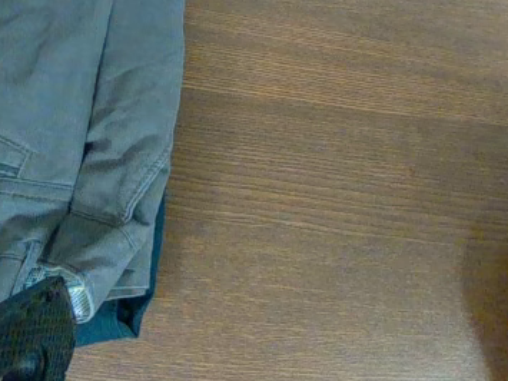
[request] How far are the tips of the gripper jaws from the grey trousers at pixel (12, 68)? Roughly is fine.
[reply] 29cm
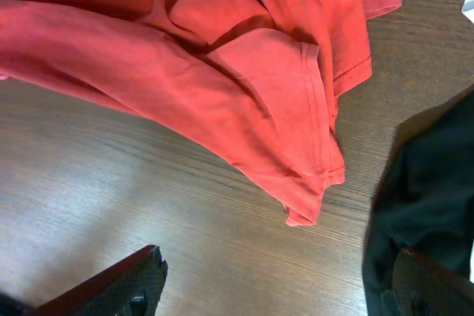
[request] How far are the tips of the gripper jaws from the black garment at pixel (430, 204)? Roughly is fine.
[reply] 20cm
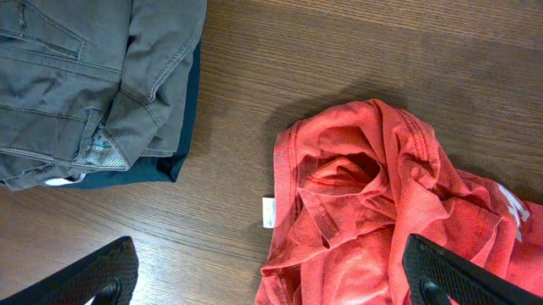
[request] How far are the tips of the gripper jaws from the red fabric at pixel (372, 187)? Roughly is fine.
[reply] 17cm
